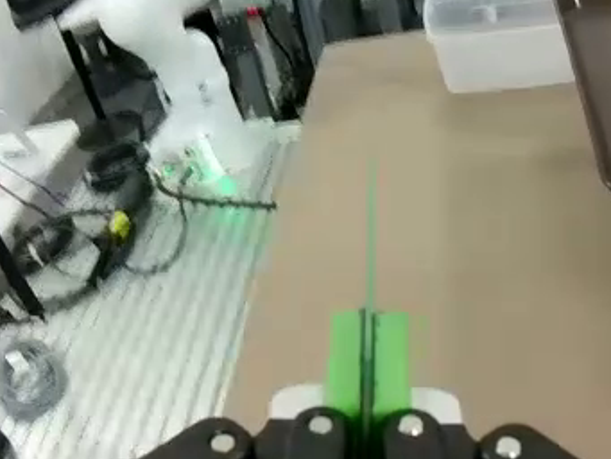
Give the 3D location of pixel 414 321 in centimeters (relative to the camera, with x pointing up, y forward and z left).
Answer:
(-9.0, 60.9, -10.4)

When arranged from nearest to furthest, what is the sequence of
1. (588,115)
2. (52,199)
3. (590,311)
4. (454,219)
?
(588,115) < (590,311) < (454,219) < (52,199)

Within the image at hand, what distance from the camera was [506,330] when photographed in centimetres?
56.9

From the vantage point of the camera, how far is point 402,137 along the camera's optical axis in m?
0.86

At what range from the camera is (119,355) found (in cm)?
87.1

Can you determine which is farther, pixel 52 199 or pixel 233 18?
pixel 233 18

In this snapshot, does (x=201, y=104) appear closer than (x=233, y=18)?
Yes

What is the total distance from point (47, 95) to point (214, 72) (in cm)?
271.7

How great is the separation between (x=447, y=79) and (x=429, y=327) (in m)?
0.43

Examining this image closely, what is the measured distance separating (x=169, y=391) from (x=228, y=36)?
5.231ft

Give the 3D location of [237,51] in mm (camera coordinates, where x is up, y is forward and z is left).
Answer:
(617, 2172, 244)

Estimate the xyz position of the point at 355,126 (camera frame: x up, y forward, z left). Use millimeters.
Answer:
(147, 907, -71)

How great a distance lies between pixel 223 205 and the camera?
42.30 inches

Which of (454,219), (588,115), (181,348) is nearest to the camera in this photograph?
(588,115)

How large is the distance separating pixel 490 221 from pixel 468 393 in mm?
226

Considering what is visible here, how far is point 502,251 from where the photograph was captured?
647mm

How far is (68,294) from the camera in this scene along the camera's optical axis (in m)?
0.99

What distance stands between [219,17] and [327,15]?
632 millimetres

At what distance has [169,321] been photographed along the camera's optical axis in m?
0.90

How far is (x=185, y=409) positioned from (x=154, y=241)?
14.46 inches

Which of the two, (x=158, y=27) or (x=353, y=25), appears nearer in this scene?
(x=158, y=27)

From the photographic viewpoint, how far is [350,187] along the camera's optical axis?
80.2 centimetres

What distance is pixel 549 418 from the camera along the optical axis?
0.48m
